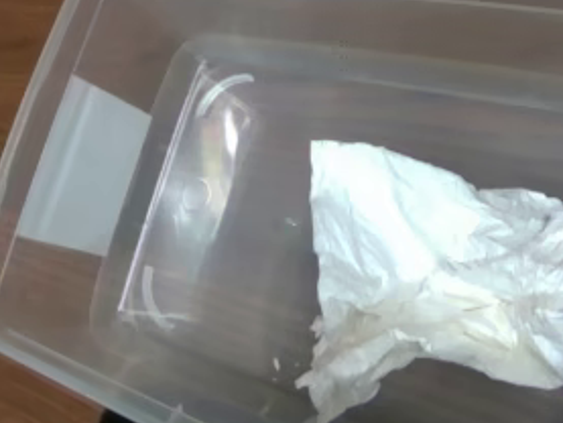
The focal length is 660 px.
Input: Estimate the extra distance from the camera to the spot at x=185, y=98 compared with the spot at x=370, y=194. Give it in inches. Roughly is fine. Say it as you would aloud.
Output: Four inches
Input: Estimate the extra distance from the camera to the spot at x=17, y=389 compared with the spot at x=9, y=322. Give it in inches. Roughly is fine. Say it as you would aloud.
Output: Four inches
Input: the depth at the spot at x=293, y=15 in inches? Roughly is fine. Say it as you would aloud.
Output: Twelve inches
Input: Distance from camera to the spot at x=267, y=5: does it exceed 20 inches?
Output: No
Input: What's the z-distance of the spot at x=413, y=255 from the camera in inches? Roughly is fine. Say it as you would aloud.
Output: Eleven inches
